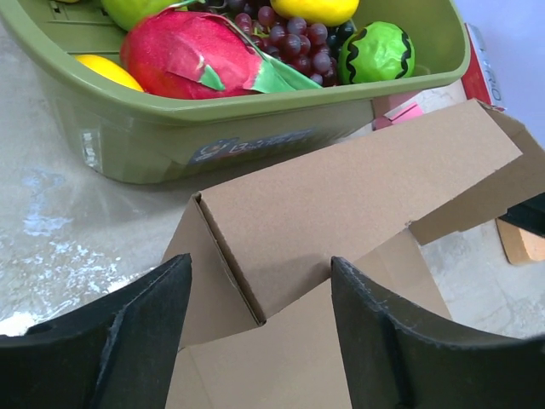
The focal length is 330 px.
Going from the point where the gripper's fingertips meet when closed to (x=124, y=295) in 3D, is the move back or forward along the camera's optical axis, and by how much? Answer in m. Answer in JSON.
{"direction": "back", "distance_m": 0.053}

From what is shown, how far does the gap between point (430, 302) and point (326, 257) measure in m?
0.344

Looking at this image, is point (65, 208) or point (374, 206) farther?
point (65, 208)

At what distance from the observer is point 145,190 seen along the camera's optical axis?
306 mm

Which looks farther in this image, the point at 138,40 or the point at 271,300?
the point at 138,40

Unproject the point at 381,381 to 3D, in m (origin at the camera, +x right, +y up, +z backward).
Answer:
(0.025, -0.041, -0.078)

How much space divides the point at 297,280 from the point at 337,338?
243 millimetres

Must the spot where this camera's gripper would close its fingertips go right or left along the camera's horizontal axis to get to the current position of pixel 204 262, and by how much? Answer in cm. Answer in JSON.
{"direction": "left", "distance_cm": 2.7}

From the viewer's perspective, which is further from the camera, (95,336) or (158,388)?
(158,388)

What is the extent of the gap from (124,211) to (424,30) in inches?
14.06

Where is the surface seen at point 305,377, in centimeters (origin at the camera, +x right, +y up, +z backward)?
(2.7, -16.7, -32.4)

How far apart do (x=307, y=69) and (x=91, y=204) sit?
238mm

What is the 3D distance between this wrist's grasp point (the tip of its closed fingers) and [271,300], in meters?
0.020

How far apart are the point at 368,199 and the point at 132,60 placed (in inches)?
8.31

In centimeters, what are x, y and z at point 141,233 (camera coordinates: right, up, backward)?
(-12.1, -2.4, -29.4)

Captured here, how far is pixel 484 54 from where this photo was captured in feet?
2.075

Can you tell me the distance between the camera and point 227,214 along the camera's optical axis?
0.145m

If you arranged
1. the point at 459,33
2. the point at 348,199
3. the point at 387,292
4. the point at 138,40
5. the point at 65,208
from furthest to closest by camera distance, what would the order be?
the point at 459,33 → the point at 65,208 → the point at 138,40 → the point at 348,199 → the point at 387,292

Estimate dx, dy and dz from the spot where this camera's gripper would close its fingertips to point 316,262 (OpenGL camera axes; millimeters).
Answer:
(26, 0, -2)

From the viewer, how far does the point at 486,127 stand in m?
0.258

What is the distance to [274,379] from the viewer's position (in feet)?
1.015

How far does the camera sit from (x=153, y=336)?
101 millimetres

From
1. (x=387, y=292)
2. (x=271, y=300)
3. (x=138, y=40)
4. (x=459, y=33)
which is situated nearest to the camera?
(x=387, y=292)

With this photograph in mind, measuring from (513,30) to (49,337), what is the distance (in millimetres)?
851

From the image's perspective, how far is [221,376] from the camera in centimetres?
28.9

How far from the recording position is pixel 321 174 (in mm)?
174

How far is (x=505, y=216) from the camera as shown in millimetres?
343
